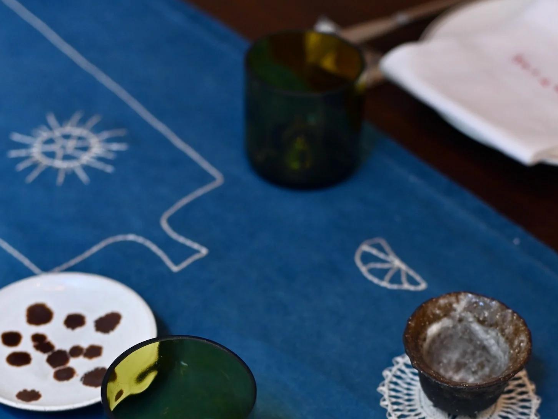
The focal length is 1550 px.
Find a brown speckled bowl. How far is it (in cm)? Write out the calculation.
Location: (466, 349)
Edges: (403, 338), (525, 361)
Apparent size = √((525 − 403)² + (361 − 338)²) = 124 px
Physical size ≈ 6.5 cm
Depth = focal length × physical size ÷ apparent size = 1550 × 6.5 ÷ 124 = 81.2 cm
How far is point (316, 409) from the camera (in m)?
0.827
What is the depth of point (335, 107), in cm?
90.4
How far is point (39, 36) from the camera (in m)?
1.065
